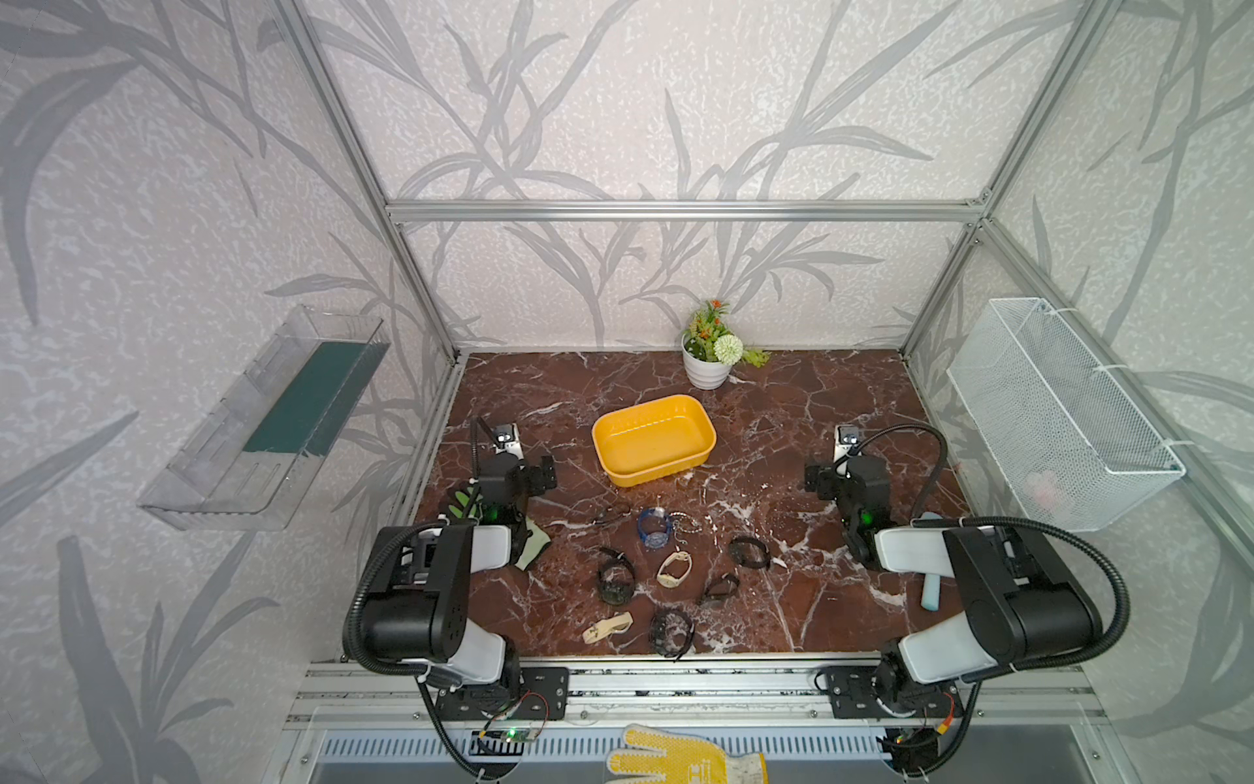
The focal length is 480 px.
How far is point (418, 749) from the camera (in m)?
0.708
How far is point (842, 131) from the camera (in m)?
0.871
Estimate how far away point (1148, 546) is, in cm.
66.8
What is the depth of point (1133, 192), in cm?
68.9
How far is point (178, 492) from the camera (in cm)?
56.8
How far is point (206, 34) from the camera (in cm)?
60.6
